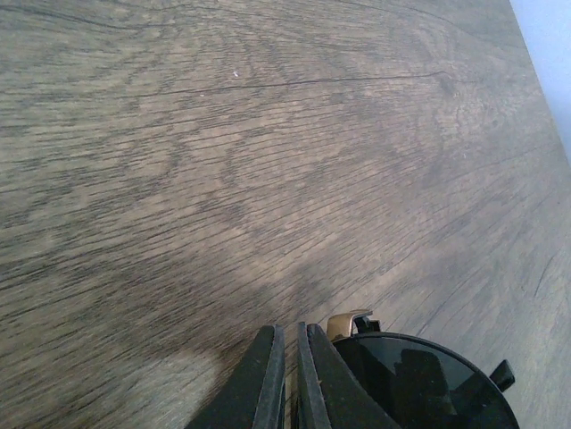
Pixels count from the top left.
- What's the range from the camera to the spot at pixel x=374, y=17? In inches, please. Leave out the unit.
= 7.2
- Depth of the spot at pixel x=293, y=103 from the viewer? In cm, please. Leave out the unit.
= 12.9
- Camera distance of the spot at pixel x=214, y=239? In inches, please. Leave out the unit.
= 3.8
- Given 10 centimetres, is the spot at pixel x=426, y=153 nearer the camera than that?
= No
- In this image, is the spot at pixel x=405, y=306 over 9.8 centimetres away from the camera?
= Yes
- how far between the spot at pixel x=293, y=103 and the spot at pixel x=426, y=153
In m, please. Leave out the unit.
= 0.090
